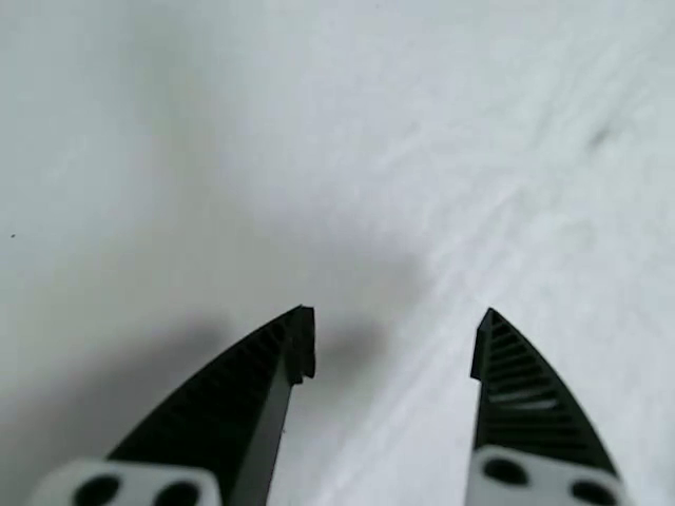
Input: If I'm looking through this camera, how far away is the surface at x=399, y=159? [mm] Format: JSON
Output: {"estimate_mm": 165}
Input: If I'm looking through this camera, how far away is the surface at x=473, y=486? [mm] Format: JSON
Output: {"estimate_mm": 71}
Input: If I'm looking through this camera, how far away is the surface at x=123, y=36? [mm] Format: JSON
Output: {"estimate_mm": 178}
Input: If I'm looking through this camera, how far away is the surface at x=71, y=219? [mm] Format: JSON
Output: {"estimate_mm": 160}
Input: If I'm looking through this camera, how far away is the surface at x=89, y=377? [mm] Format: JSON
Output: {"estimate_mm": 147}
